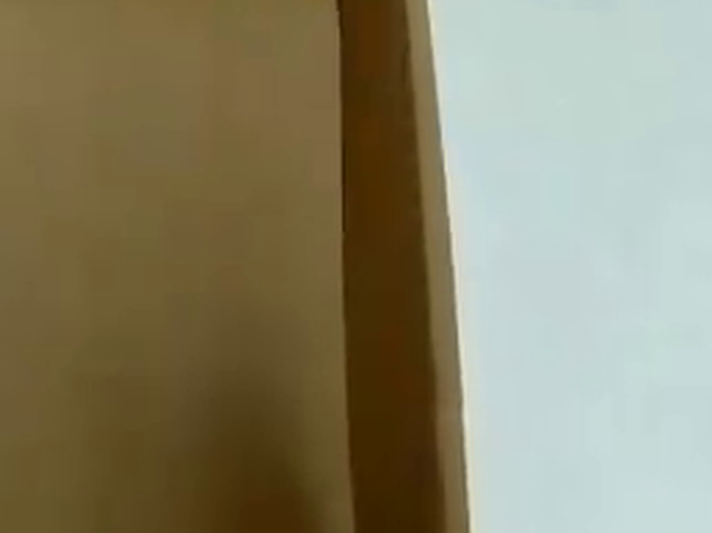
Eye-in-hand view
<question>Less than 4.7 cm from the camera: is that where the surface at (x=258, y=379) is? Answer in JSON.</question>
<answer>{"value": false}</answer>
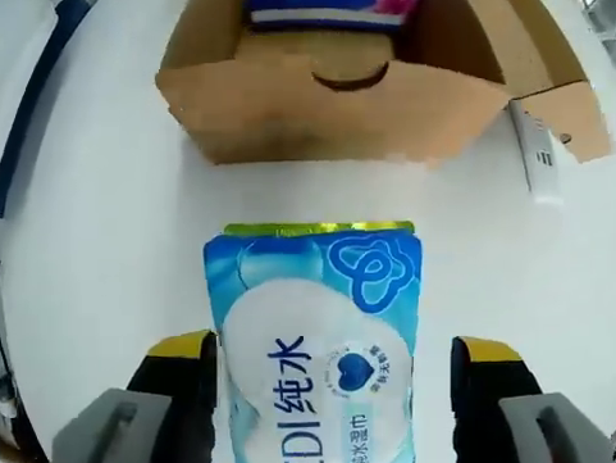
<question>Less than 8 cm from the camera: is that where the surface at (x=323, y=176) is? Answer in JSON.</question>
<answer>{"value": false}</answer>
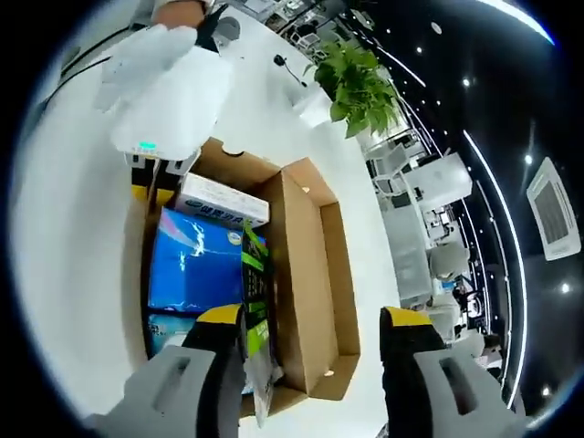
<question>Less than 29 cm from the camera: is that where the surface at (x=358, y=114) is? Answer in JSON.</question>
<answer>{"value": false}</answer>
